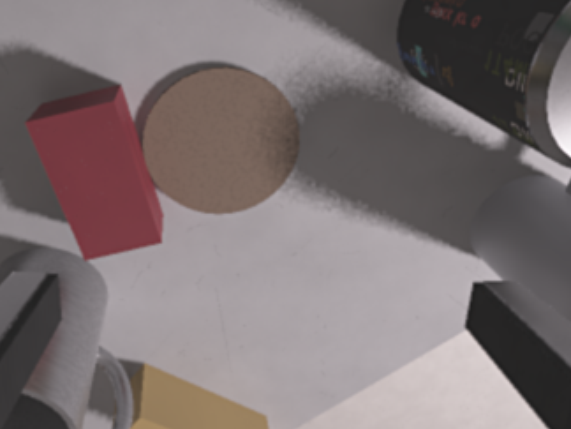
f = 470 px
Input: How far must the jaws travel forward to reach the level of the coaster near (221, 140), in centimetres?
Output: About 16.7 centimetres.
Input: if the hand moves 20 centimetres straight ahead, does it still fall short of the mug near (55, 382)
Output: Nope.
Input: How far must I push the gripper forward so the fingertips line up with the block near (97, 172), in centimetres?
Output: About 13.7 centimetres along the axis.
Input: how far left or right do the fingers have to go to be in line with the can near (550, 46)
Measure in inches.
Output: From here, 3.6 inches right.
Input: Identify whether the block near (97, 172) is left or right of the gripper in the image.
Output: Left!
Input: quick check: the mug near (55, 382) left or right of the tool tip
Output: Left, judging by the image.
